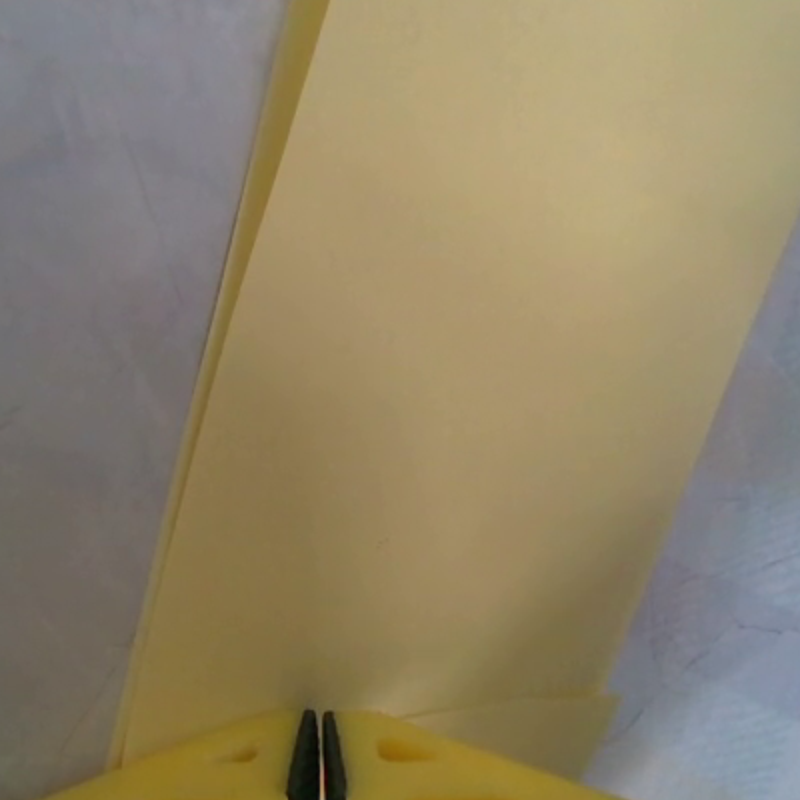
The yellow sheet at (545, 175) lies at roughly 0.09 m from the camera.
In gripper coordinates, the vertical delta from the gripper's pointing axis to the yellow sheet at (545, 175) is 0.06 m up.
